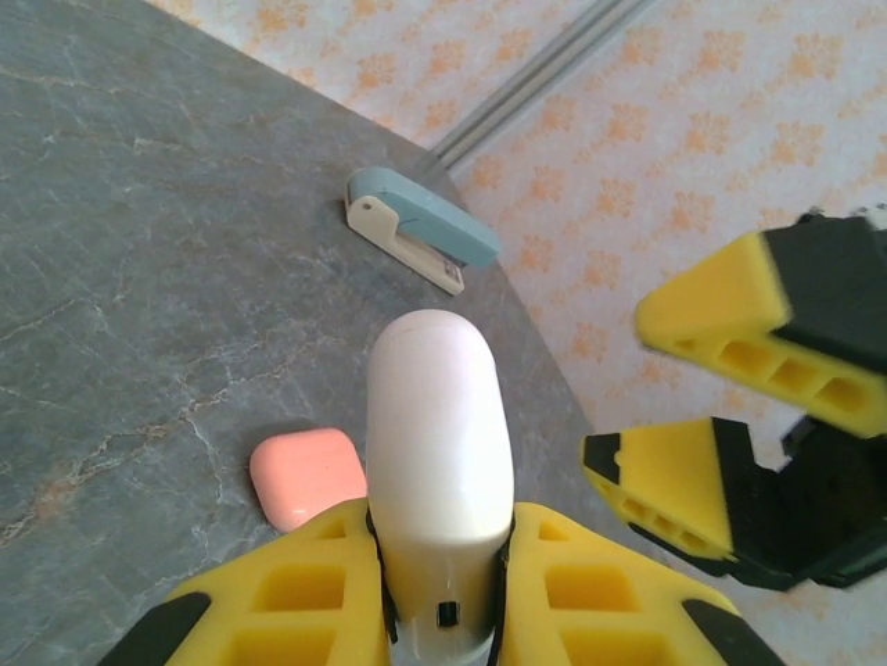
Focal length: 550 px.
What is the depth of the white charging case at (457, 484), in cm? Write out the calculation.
Real size ≈ 2.0 cm
Edge pixels: (367, 493), (513, 480)
Apparent size = √((513 − 367)² + (493 − 480)²) = 147 px
Depth = focal length × real size ÷ apparent size = 550 × 2.0 ÷ 147 = 7.5 cm
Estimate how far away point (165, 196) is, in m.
0.302
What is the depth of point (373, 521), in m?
0.075
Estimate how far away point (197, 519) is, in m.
0.218
